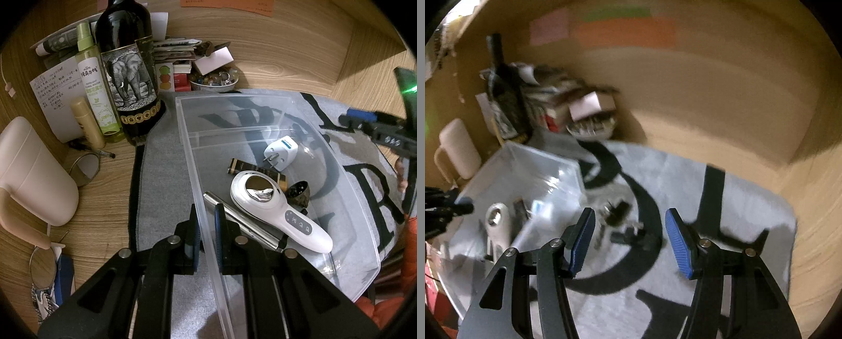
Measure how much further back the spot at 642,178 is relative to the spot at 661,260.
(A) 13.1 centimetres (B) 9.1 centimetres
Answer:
(B)
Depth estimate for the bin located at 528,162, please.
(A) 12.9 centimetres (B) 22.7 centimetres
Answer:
(B)
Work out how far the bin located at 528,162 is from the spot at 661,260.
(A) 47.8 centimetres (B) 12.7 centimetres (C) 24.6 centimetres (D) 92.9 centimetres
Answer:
(C)
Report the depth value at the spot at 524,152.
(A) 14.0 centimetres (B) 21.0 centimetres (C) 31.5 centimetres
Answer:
(B)
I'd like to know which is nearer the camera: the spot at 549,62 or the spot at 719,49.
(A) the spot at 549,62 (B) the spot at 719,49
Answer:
(B)
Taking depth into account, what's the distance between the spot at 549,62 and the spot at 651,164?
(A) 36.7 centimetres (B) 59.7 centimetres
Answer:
(A)
